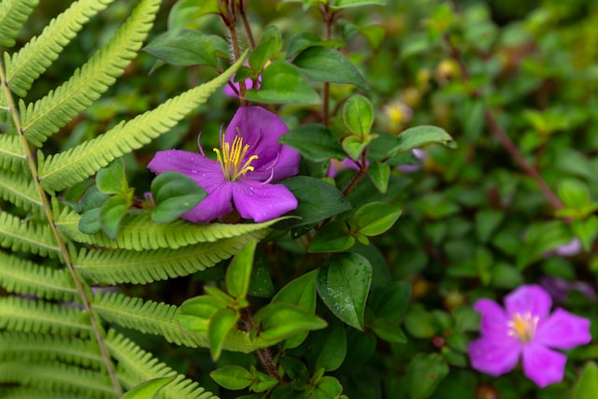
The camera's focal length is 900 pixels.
For a 3 centimetres opening, is the purple flower seen at (239, 168) narrow enough?
A. No B. Yes
A
The fern leaflet seen at (154, 232) width? No need to be exact.
1 centimetre
how far the green leaf seen at (345, 286) from the purple flower seen at (239, 168)
A. 6 centimetres B. 12 centimetres
A
Could you estimate how far the flower petal seen at (263, 142) is from the camera?
A. 9 centimetres B. 34 centimetres C. 18 centimetres
B
What would you say the width of the green leaf seen at (345, 286) is?
A. 2 centimetres B. 3 centimetres
A
Please tell me the depth of the fern leaflet seen at (154, 232) as seen from the camera.
A. 31 centimetres B. 21 centimetres
A
